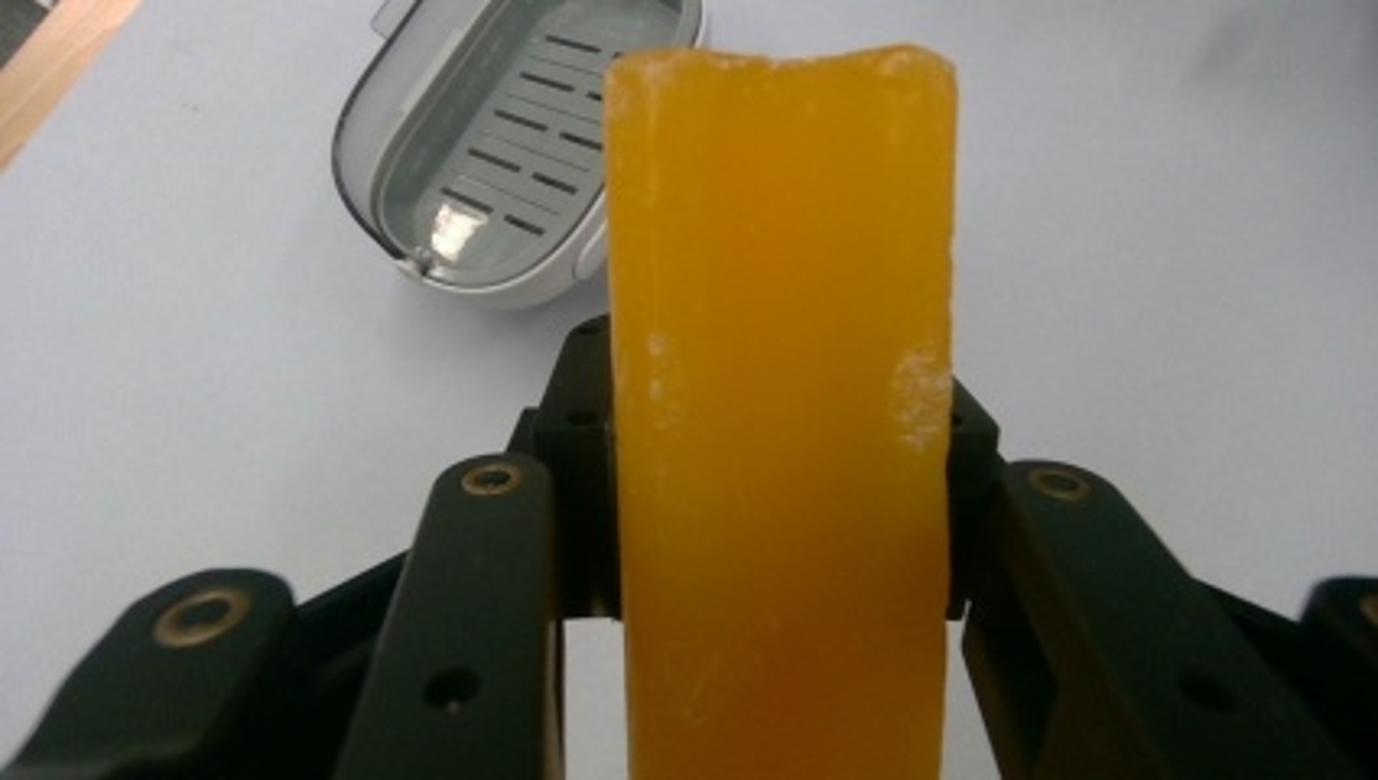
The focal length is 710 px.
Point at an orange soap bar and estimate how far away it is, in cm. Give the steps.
Position in the image: (781, 157)
Opposite edges: (615, 412), (947, 412)
Size in the image = 947 − 615 = 332 px
Real size ≈ 3.5 cm
Distance = focal length × real size / size in the image = 710 × 3.5 / 332 = 7.5 cm
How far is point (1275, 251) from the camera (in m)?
0.237
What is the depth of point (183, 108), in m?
0.285
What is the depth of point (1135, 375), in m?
0.233
